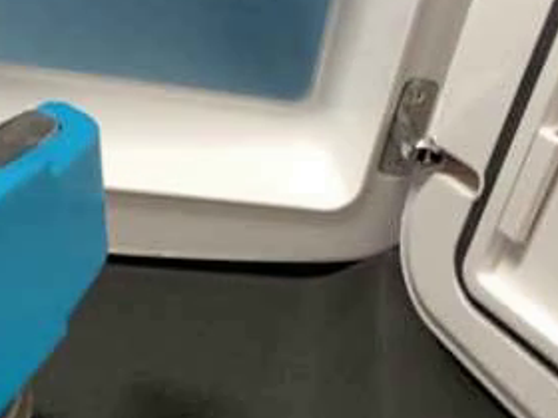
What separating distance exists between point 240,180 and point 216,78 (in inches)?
3.32

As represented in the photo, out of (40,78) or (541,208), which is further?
(40,78)

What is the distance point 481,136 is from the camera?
25.8 centimetres

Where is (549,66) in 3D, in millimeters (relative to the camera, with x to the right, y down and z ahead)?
(71, -37, 235)

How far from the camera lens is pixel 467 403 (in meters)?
0.263

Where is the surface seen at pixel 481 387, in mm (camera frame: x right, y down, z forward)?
(63, 56, 271)

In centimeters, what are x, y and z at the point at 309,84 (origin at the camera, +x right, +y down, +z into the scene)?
(1.3, -5.2, 36.5)

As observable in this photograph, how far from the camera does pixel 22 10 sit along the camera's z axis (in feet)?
1.301

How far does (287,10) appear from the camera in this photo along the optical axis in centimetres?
42.3

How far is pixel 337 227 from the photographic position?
303mm

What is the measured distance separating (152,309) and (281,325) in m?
0.042

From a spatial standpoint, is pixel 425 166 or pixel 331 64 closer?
pixel 425 166

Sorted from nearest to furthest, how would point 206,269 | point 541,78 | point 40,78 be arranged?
point 541,78
point 206,269
point 40,78

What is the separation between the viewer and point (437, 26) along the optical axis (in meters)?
0.270

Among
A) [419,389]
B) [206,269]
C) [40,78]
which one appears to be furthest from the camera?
[40,78]

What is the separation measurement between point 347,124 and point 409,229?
0.051m

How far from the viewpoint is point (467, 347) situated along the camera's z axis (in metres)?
0.273

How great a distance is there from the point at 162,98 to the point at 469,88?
0.135 m

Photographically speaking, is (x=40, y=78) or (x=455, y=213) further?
(x=40, y=78)

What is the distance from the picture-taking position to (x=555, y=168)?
24.2 centimetres

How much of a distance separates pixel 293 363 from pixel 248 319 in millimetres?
24

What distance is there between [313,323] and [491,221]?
67mm

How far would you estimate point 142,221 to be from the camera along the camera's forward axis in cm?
29.2
